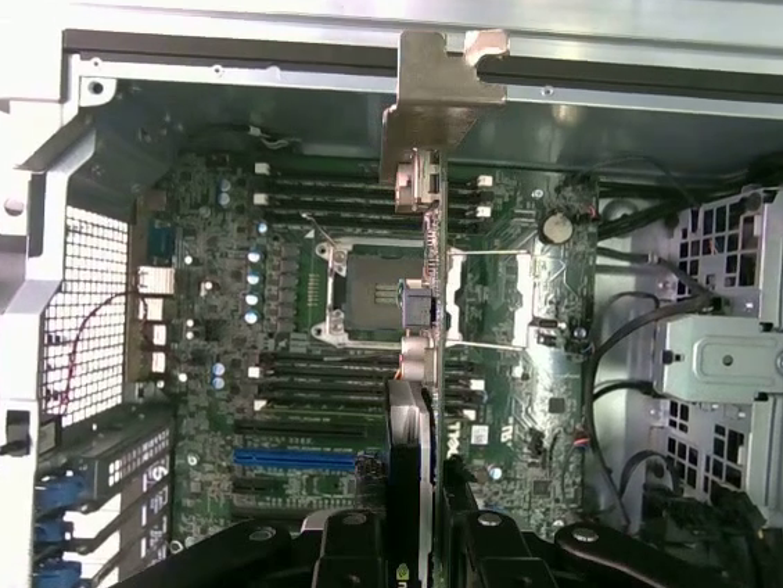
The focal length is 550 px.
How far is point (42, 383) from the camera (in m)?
0.230
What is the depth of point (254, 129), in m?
0.323
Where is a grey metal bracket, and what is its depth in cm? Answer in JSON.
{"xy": [715, 359], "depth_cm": 30.0}
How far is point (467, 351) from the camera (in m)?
0.376
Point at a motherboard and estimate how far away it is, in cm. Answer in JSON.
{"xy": [291, 253], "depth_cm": 37.1}
